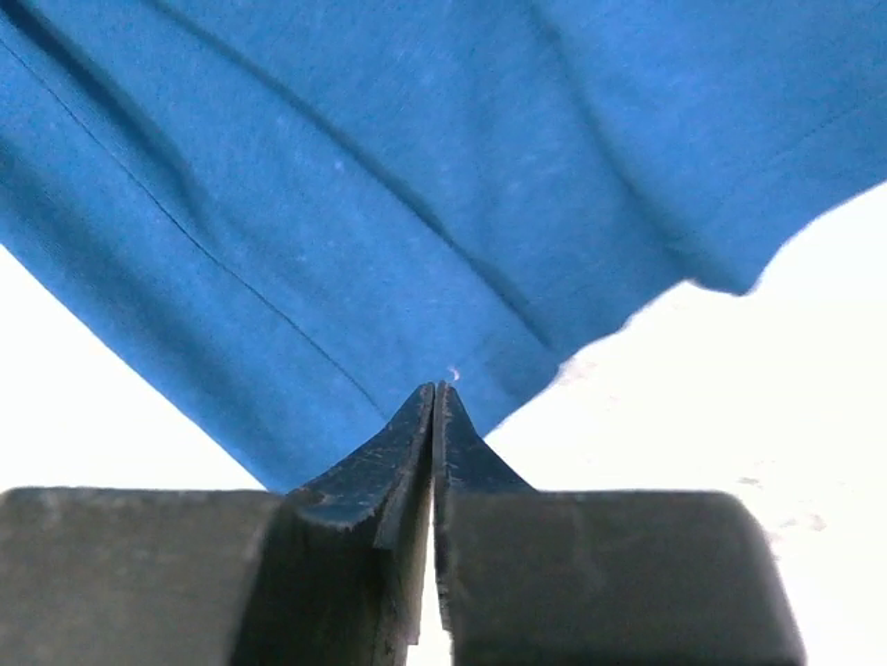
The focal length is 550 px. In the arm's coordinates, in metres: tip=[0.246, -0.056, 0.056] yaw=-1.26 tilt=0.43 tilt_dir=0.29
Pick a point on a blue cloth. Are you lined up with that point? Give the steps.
Blue cloth: at (309, 207)
Going straight down, the gripper lands at: (439, 327)
Gap right in the image ≈ -0.040 m
Gap up in the image ≈ 0.041 m
Image right, in the arm's axes = (cos(yaw), sin(yaw)) = (cos(-1.26), sin(-1.26)) = (0.306, -0.952)
Image up, in the arm's axes = (-sin(yaw), cos(yaw)) = (0.952, 0.306)
Move = gap right * image right + gap up * image up = -0.040 * (0.306, -0.952) + 0.041 * (0.952, 0.306) = (0.027, 0.051) m
New position = tip + move = (0.246, -0.056) + (0.027, 0.051) = (0.273, -0.005) m
Distance to move = sqrt(0.027^2 + 0.051^2) = 0.058 m
Lined up (within 0.02 m)? 0.058 >= 0.02, so no
